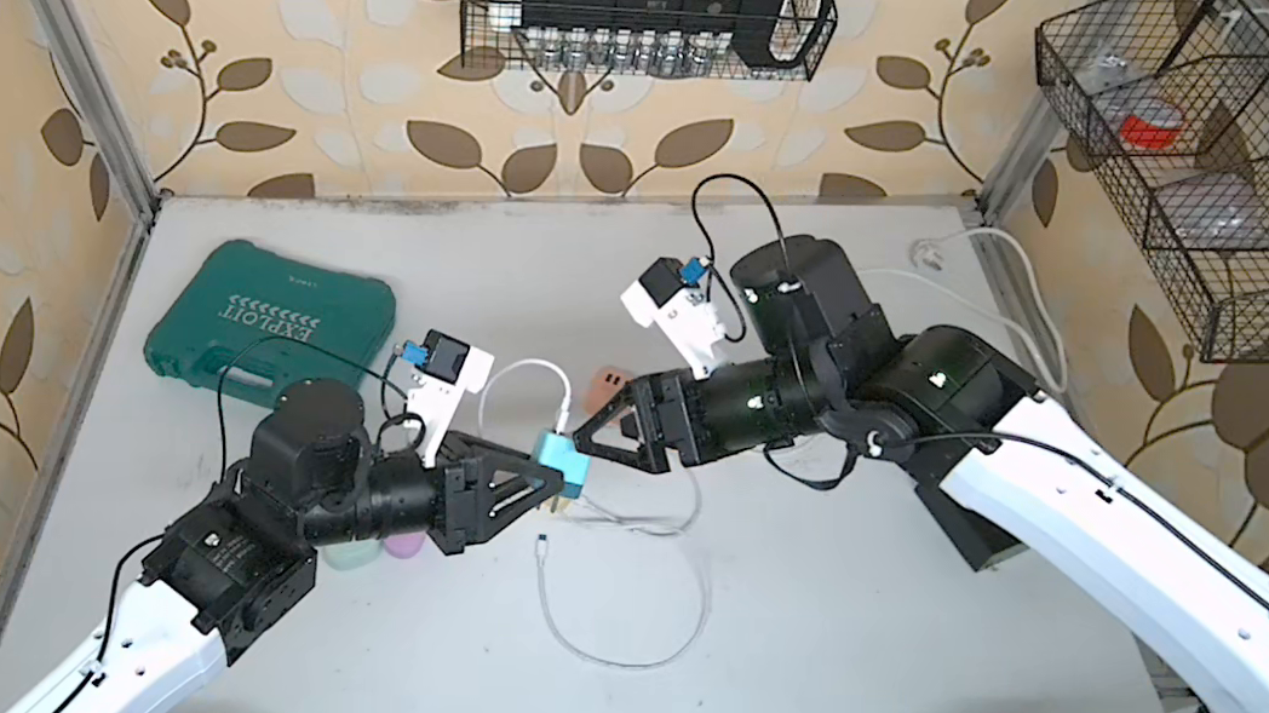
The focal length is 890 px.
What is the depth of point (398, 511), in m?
0.606
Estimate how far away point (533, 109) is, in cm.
114.7
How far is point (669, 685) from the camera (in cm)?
84.5
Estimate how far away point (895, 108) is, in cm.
113.9
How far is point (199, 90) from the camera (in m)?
1.128
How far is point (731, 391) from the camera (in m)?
0.595
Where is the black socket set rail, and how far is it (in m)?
(563, 27), 0.869 m
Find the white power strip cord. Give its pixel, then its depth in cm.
(926, 253), 113.1 cm
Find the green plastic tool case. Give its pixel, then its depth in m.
(248, 323), 1.040 m
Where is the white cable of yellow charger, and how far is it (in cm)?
(699, 550), 91.6 cm
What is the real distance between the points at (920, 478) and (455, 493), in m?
0.285
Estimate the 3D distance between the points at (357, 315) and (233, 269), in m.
0.174
